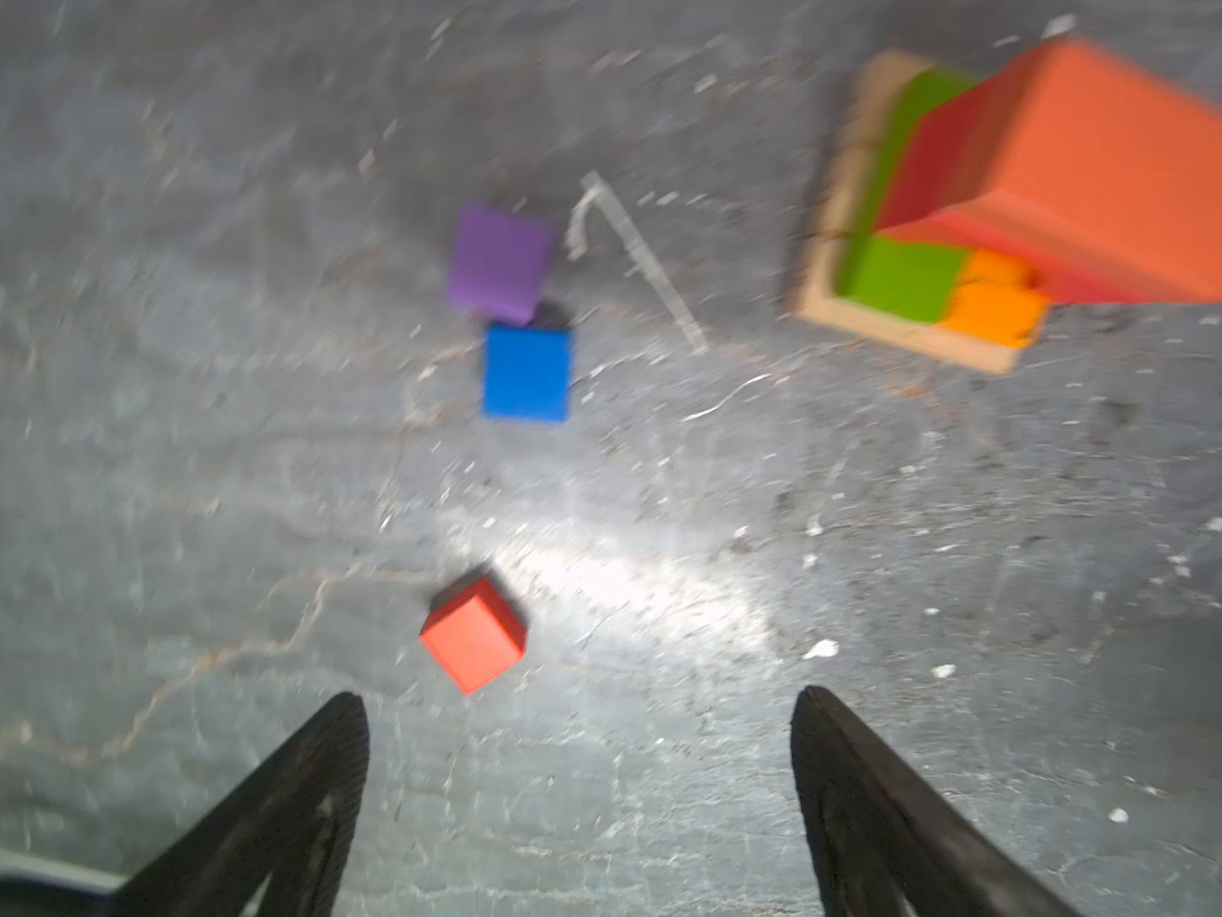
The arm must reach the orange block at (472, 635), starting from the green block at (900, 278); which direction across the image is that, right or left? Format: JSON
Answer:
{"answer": "left"}
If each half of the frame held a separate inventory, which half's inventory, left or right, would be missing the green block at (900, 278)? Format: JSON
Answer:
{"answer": "left"}
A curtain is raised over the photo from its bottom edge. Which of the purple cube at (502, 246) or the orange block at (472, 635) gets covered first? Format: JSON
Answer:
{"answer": "the orange block"}
